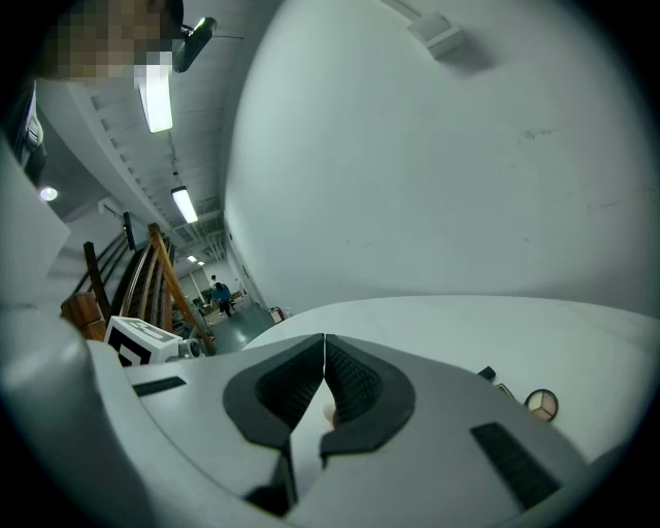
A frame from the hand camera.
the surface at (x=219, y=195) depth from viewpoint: 2633 millimetres
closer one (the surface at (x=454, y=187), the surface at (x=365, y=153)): the surface at (x=454, y=187)
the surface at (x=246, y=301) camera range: 4370 millimetres
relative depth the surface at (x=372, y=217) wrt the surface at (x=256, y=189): -597 millimetres
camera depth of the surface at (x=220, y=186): 2246 millimetres
